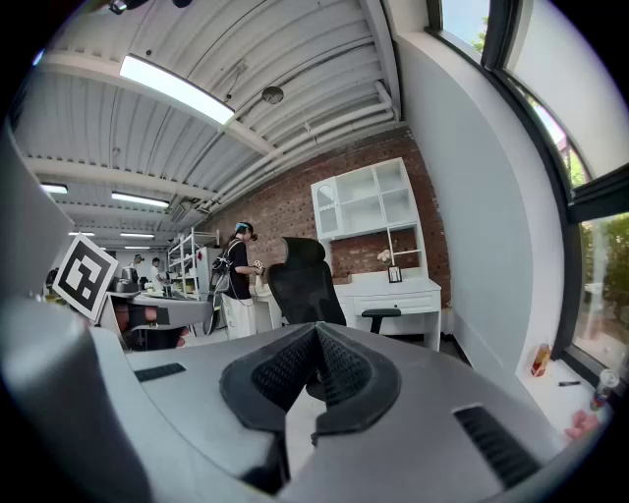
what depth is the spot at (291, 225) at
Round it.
2.2 meters
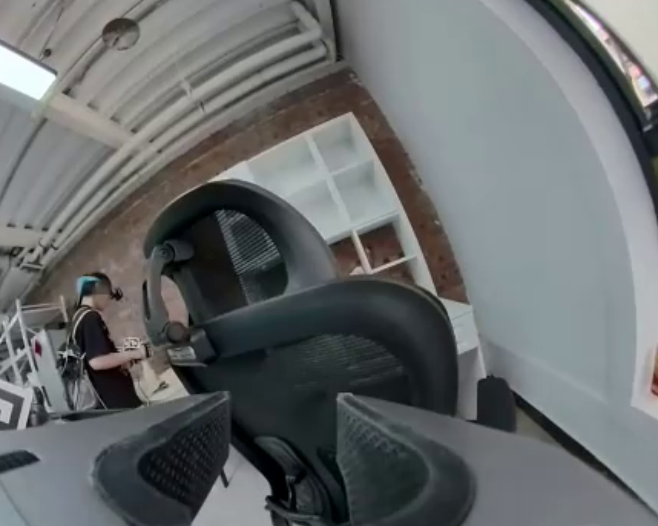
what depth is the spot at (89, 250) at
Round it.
1.7 meters
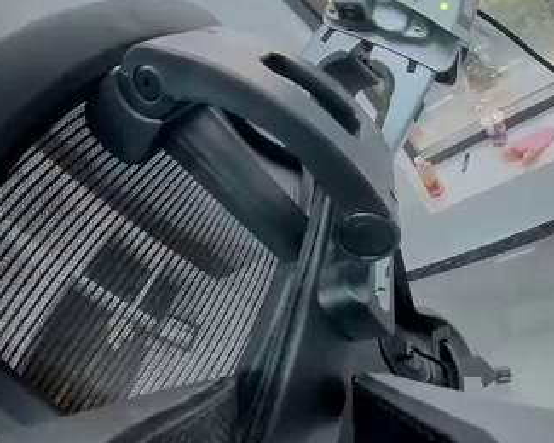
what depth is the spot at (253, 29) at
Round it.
0.7 meters
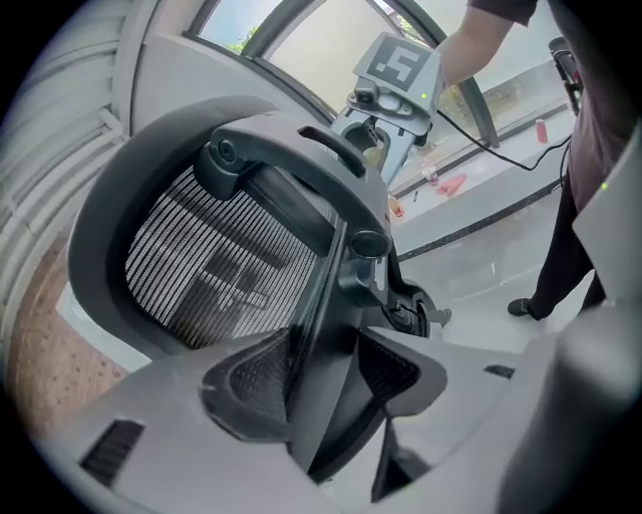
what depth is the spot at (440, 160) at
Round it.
0.9 meters
